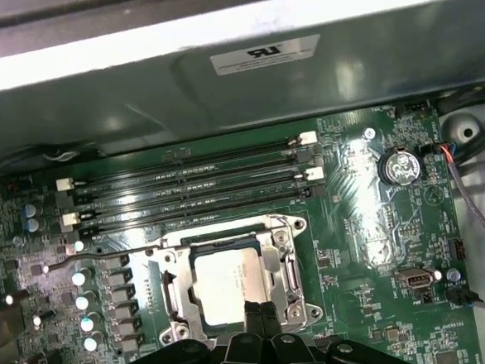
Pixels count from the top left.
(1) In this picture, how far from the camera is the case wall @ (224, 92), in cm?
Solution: Its depth is about 12.4cm.
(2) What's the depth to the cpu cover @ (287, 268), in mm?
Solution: Approximately 195mm.
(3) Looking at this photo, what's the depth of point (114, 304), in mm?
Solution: Its depth is about 202mm.
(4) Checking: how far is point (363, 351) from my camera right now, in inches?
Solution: The camera is 4.0in from point (363, 351).
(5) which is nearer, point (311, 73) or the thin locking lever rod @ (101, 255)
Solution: Closer: point (311, 73)
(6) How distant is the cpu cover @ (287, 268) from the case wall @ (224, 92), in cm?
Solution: My estimate is 11.7cm.
